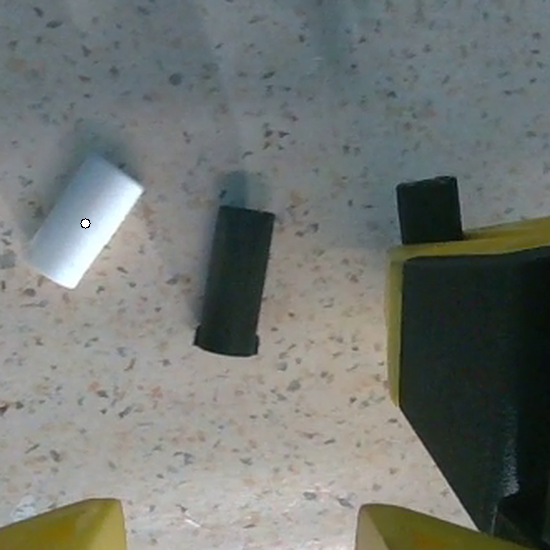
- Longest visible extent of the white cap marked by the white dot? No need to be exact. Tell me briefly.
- Somewhere around 3 centimeters.
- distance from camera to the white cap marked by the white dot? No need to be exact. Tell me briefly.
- 15 centimeters.
